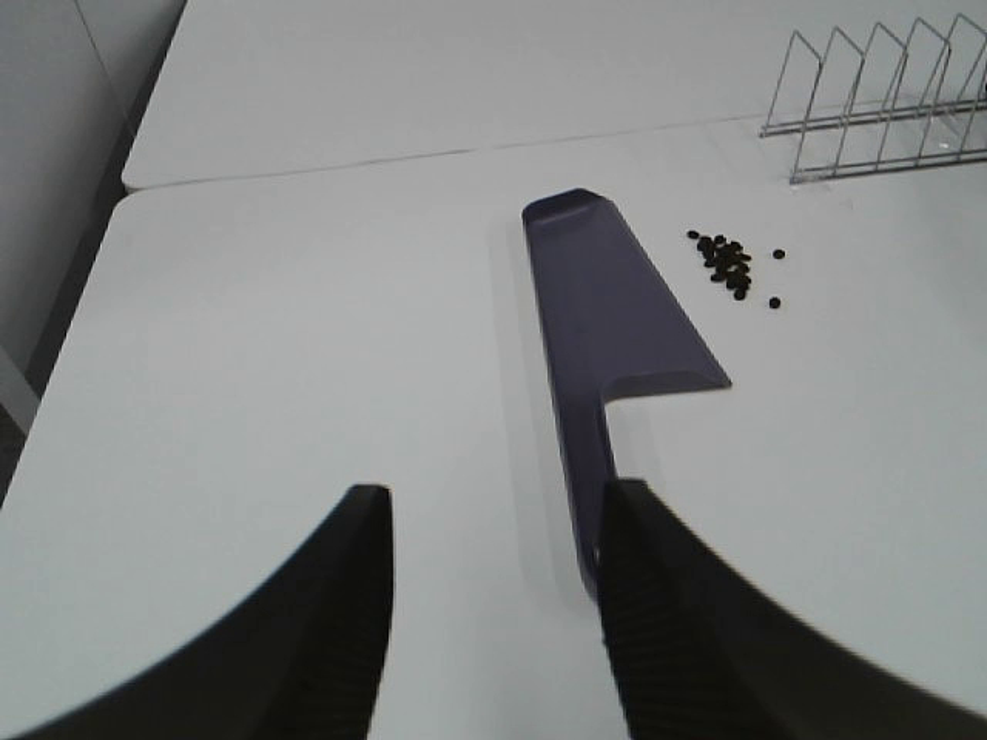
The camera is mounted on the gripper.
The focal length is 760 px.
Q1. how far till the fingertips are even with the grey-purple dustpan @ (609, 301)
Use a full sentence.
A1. The grey-purple dustpan @ (609, 301) lies ahead of the gripper tips, along the gripper axis, by 29.9 cm.

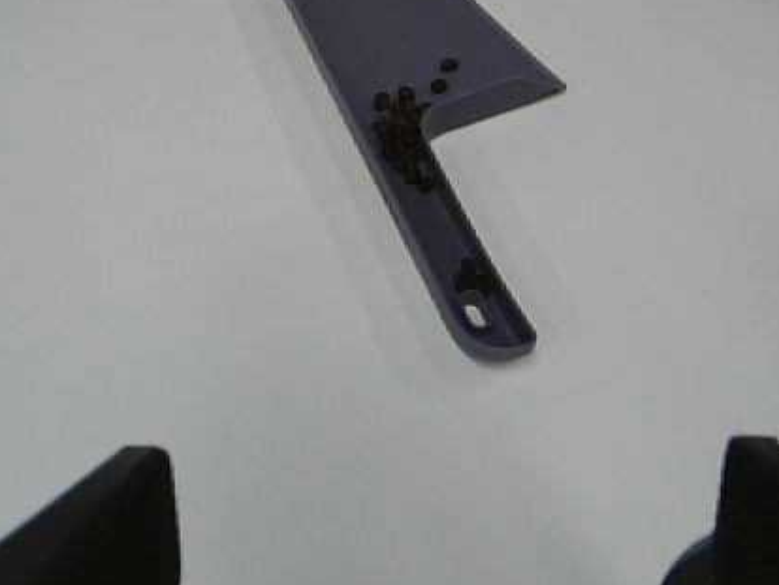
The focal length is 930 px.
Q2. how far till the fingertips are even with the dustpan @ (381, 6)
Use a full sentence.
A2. The dustpan @ (381, 6) lies ahead of the gripper tips, along the gripper axis, by 44.5 cm.

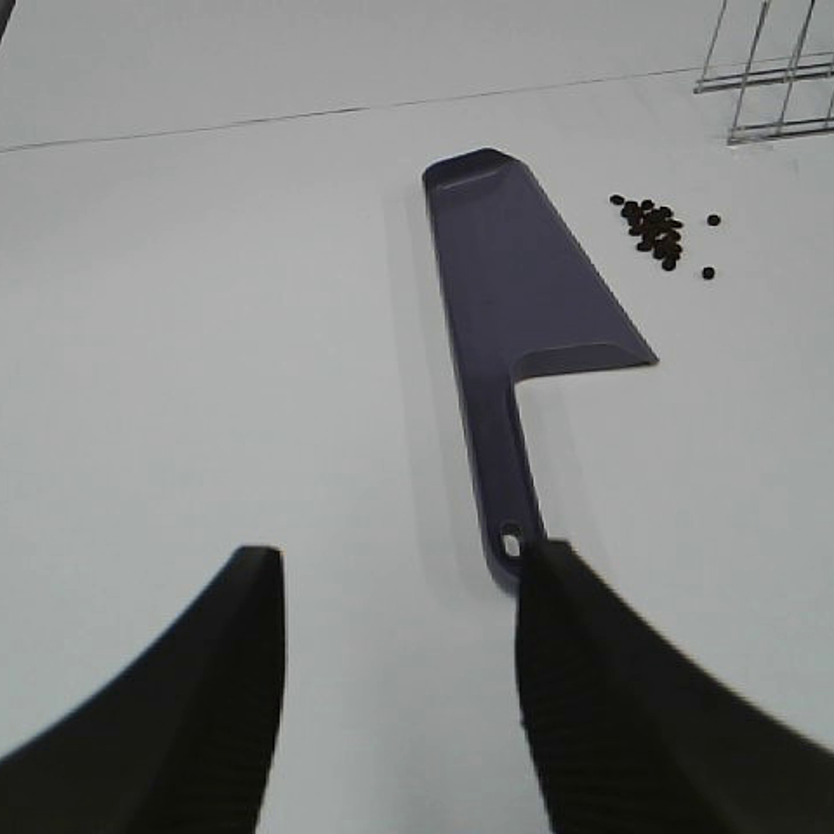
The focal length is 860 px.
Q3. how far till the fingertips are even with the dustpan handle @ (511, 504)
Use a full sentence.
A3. The dustpan handle @ (511, 504) lies ahead of the gripper tips, along the gripper axis, by 20.5 cm.

